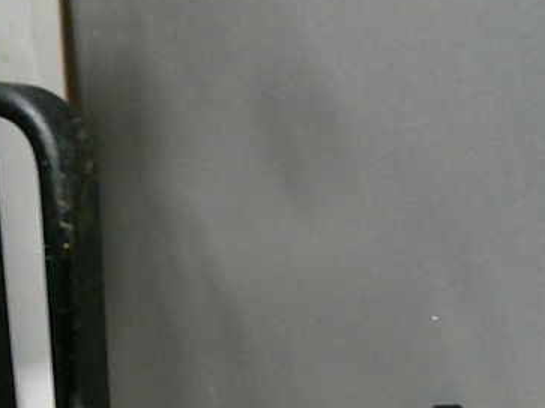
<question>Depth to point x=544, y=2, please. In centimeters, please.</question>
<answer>23.7</answer>
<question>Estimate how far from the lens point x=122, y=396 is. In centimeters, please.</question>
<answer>30.6</answer>
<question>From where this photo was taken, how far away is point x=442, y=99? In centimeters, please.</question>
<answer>25.1</answer>
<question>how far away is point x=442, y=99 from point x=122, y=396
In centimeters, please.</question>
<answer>21.9</answer>
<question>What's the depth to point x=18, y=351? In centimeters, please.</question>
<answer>16.9</answer>
